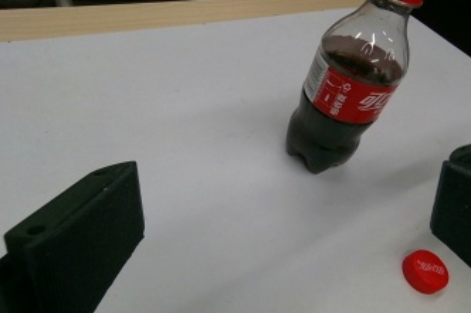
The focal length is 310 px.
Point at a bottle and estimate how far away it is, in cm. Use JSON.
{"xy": [358, 71], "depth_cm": 19.3}
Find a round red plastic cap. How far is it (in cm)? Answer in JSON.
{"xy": [424, 268], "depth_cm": 22.2}
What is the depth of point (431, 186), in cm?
29.4
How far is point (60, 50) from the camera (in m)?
0.295
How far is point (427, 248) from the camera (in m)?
0.248
